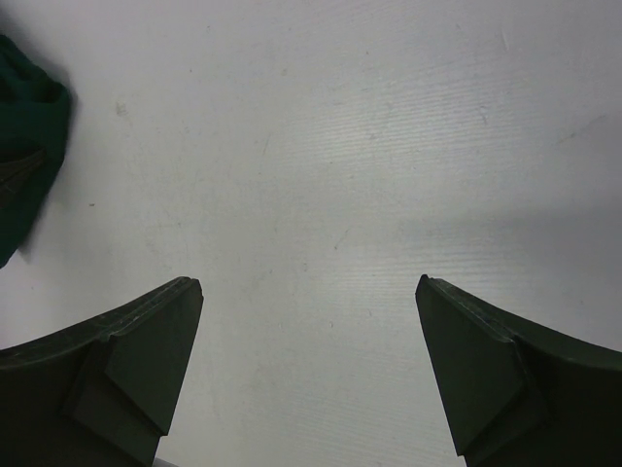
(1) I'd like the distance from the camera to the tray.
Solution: I can't find the tray in this picture.
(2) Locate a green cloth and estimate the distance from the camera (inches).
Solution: x=24, y=146, 16.5 inches
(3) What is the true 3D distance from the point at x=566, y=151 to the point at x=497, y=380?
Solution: Somewhere around 7.2 inches.
